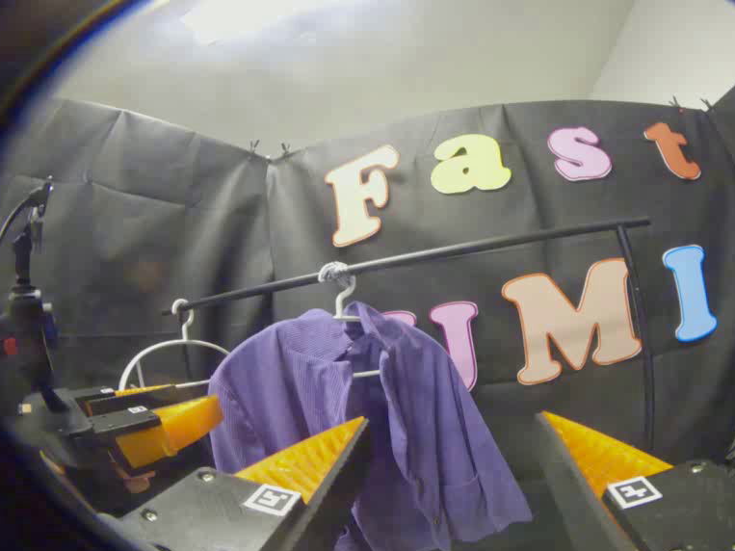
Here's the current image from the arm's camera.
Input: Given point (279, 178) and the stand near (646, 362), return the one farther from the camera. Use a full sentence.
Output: Out of point (279, 178) and the stand near (646, 362), the one further from the camera is point (279, 178).
